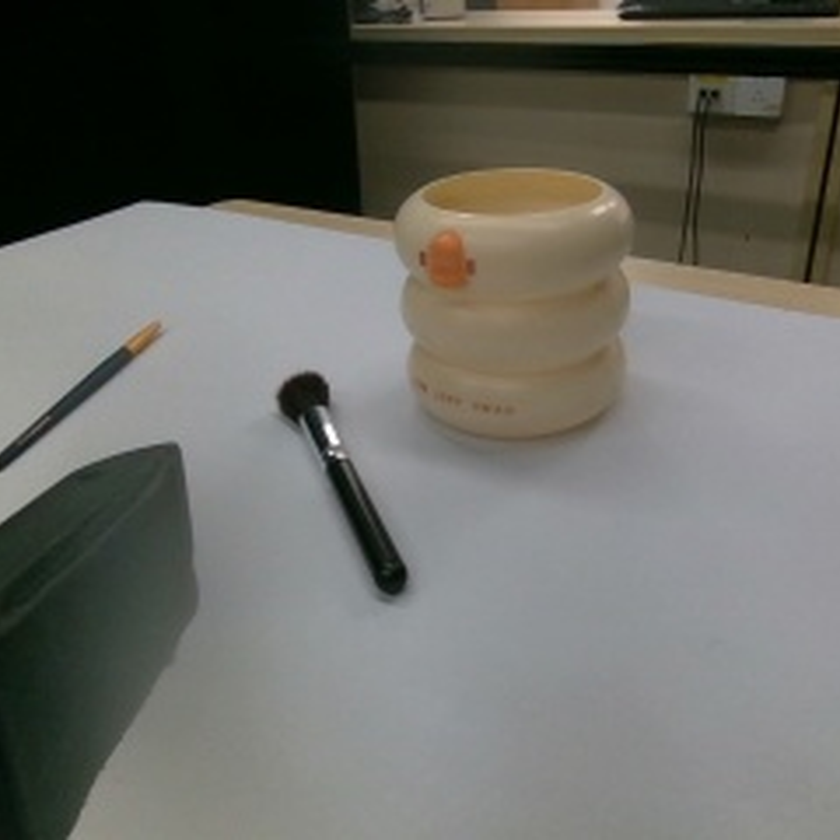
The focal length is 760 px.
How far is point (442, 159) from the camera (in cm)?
178.1
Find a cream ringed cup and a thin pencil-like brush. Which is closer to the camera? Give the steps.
Cream ringed cup: pixel (516, 288), depth ~ 29.5 cm
Thin pencil-like brush: pixel (78, 393), depth ~ 38.8 cm
Comparison: 29.5 < 38.8
Closer to the camera: cream ringed cup
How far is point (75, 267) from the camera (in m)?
0.563
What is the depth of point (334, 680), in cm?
22.8
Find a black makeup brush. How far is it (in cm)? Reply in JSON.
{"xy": [341, 481], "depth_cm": 30.0}
